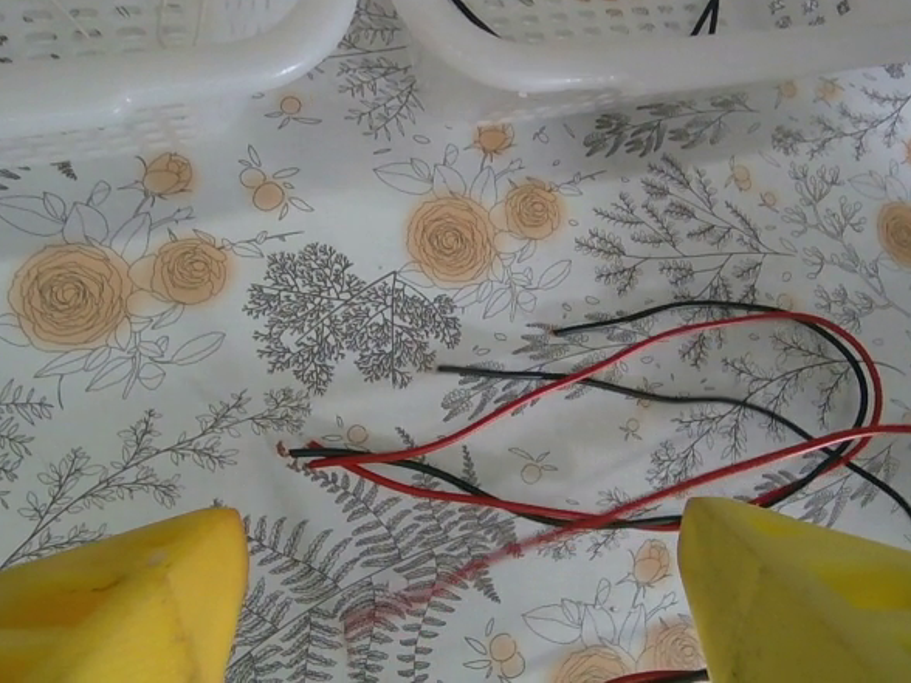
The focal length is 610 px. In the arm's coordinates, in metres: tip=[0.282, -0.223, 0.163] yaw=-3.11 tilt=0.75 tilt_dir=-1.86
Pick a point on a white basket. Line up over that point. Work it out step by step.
White basket: pixel (41, 93)
Spot straight below the gripper: (355, 496)
Error right in the image ≈ -0.082 m
Error up in the image ≈ 0.089 m
Image right, in the arm's axes = (cos(yaw), sin(yaw)) = (cos(-3.11), sin(-3.11)) = (-1.000, -0.032)
Image up, in the arm's axes = (-sin(yaw), cos(yaw)) = (0.032, -1.000)
Move = error right * image right + error up * image up = -0.082 * (-1.000, -0.032) + 0.089 * (0.032, -1.000) = (0.085, -0.086) m
New position = tip + move = (0.282, -0.223) + (0.085, -0.086) = (0.367, -0.309) m
Distance to move = sqrt(0.085^2 + (-0.086)^2) = 0.121 m
Lined up before moving (within 0.02 m)? 0.121 >= 0.02, so no
